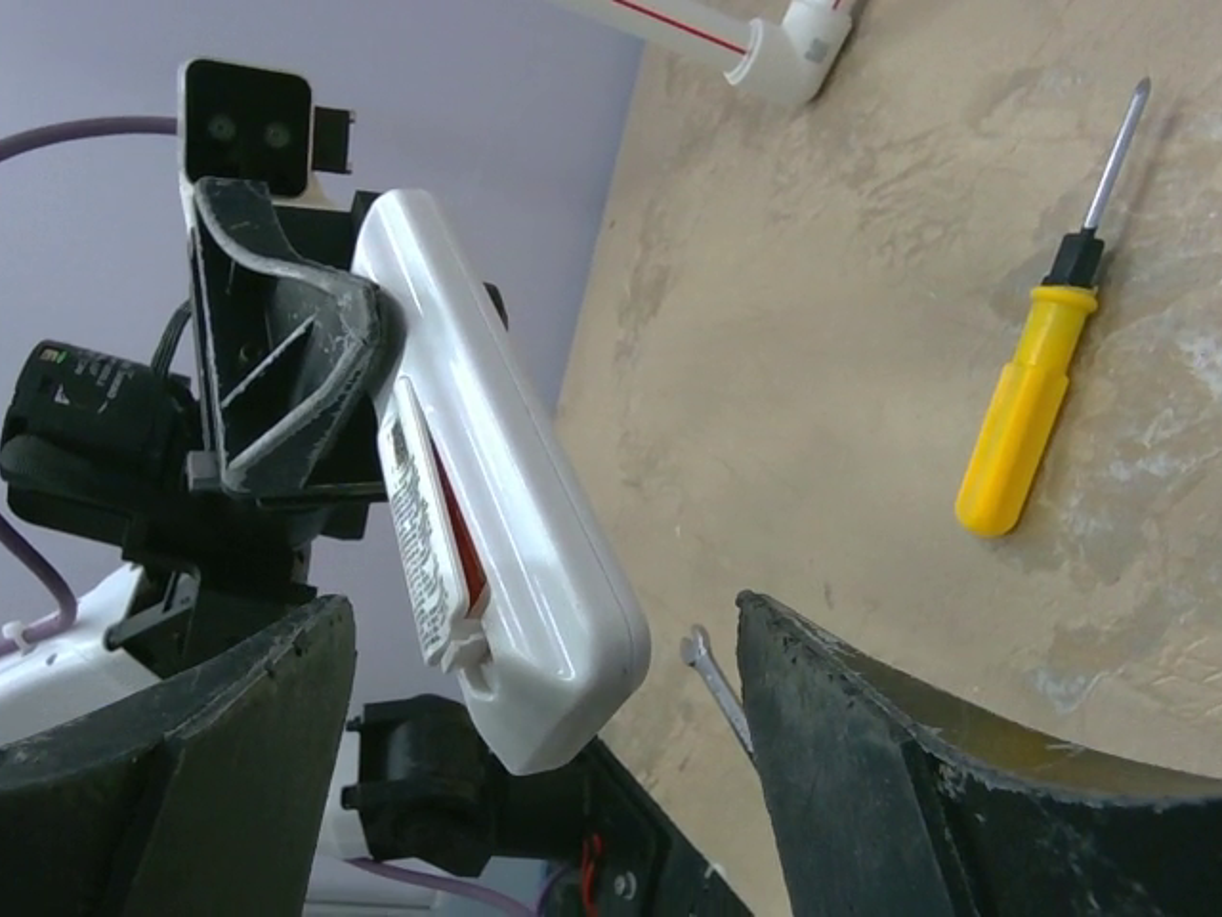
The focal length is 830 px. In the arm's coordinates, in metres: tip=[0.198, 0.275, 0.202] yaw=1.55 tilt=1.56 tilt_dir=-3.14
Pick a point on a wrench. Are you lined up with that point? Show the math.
Wrench: at (695, 644)
Spot straight below the gripper: (541, 616)
Offset right in the picture ≈ -0.216 m (measured in the arm's xy plane; from this camera angle, the point appears right of the landing spot)
Offset up in the picture ≈ 0.146 m (measured in the arm's xy plane; from this camera angle, the point appears below the landing spot)
Picture right, in the arm's axes = (cos(yaw), sin(yaw)) = (cos(1.55), sin(1.55)) = (0.021, 1.000)
Picture up, in the arm's axes = (-sin(yaw), cos(yaw)) = (-1.000, 0.021)
Move = offset right * picture right + offset up * picture up = -0.216 * (0.021, 1.000) + 0.146 * (-1.000, 0.021) = (-0.151, -0.213) m
New position = tip + move = (0.198, 0.275) + (-0.151, -0.213) = (0.047, 0.062) m
Distance to move = sqrt((-0.151)^2 + (-0.213)^2) = 0.261 m
Lined up (within 0.02 m)? 0.261 >= 0.02, so no
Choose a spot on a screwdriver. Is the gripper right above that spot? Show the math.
Screwdriver: at (1033, 381)
Spot straight below the gripper: (541, 616)
Offset right in the picture ≈ 0.011 m
Offset up in the picture ≈ 0.114 m
Picture right, in the arm's axes = (cos(yaw), sin(yaw)) = (cos(1.55), sin(1.55)) = (0.021, 1.000)
Picture up, in the arm's axes = (-sin(yaw), cos(yaw)) = (-1.000, 0.021)
Move = offset right * picture right + offset up * picture up = 0.011 * (0.021, 1.000) + 0.114 * (-1.000, 0.021) = (-0.114, 0.013) m
New position = tip + move = (0.198, 0.275) + (-0.114, 0.013) = (0.084, 0.288) m
Distance to move = sqrt((-0.114)^2 + 0.013^2) = 0.115 m
Lined up (within 0.02 m)? 0.115 >= 0.02, so no
